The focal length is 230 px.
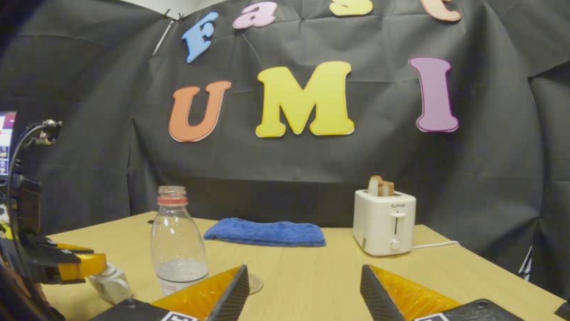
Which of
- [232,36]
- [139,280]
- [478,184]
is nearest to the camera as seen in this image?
[139,280]

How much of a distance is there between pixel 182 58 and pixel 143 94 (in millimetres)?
330

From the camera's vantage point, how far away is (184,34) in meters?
1.081

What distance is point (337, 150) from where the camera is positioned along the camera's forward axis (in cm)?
69.9

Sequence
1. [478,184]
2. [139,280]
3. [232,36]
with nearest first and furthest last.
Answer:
[139,280] → [478,184] → [232,36]

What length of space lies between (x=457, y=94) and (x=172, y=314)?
0.844m

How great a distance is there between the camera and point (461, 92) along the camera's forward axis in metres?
0.543

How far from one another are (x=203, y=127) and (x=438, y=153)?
2.849 ft

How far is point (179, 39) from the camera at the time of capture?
1.082 m

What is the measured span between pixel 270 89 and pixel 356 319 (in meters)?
0.816

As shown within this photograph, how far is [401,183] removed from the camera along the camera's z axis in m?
0.627

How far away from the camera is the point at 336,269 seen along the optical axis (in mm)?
408

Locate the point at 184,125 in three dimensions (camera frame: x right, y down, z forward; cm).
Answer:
(-44.0, -17.4, 90.5)

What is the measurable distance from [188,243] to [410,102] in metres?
0.714

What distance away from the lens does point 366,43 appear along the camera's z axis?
0.707 m

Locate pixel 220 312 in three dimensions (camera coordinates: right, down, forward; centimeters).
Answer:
(-3.4, 8.1, 8.2)

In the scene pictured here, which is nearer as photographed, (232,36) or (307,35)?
(307,35)

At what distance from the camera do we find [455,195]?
1.814ft

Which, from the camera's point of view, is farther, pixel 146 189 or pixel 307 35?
pixel 146 189

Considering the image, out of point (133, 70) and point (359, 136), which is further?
point (133, 70)

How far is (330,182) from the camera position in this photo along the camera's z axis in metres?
0.697

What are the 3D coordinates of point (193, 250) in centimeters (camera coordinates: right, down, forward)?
(-9.0, 9.6, 18.7)

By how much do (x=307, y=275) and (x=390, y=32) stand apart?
943 mm
